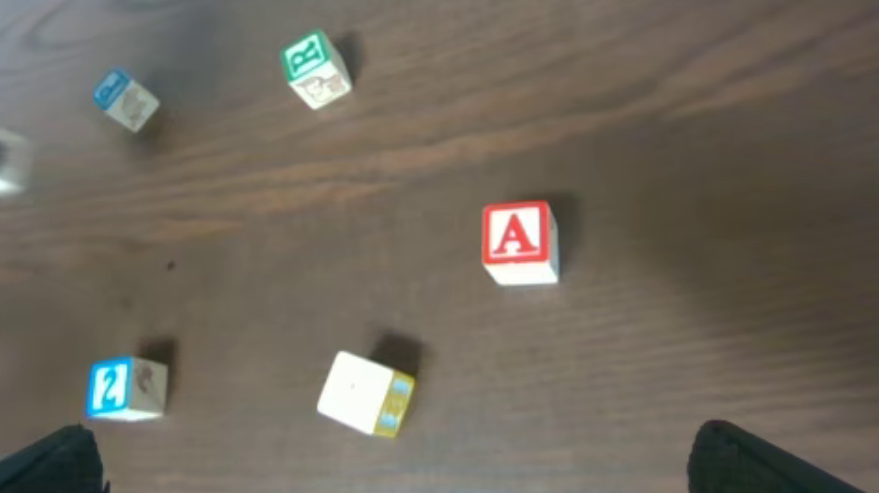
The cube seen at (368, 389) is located 0.185 meters from the end effector's fingertips.
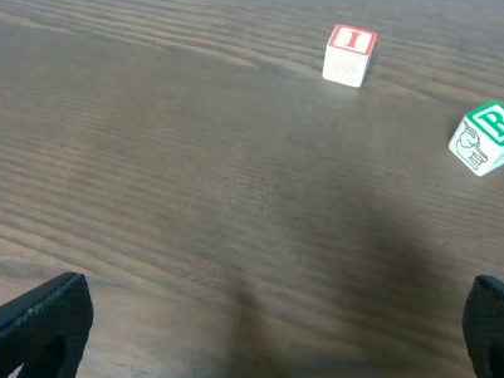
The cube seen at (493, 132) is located 0.201 meters from the end effector's fingertips.
